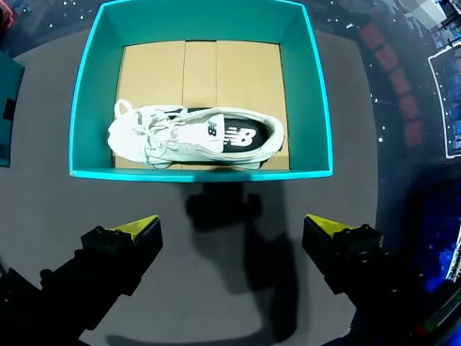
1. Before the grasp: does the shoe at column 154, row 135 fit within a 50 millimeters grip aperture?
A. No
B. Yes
A. No
